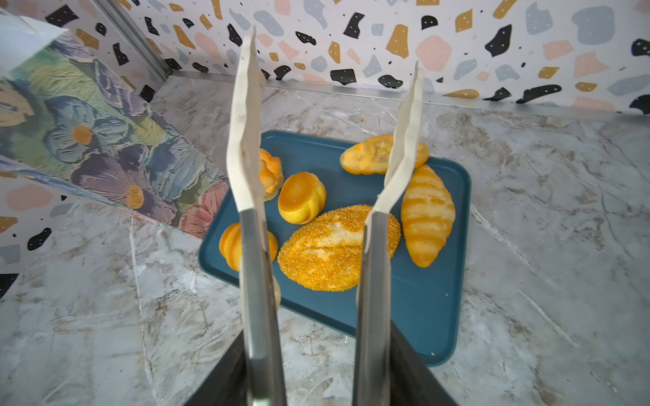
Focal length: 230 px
Give me the range from the camera to the small ridged roll at 427,205.
(a) 29.3 centimetres
(b) 17.7 centimetres
-> (a) 29.3 centimetres
How far does the small ridged roll at 427,205 extend at its longest?
(a) 11.7 centimetres
(b) 22.6 centimetres
(c) 3.1 centimetres
(d) 6.1 centimetres
-> (a) 11.7 centimetres
Give me the depth of the dark blue tray.
(a) 29.8 centimetres
(b) 44.4 centimetres
-> (a) 29.8 centimetres
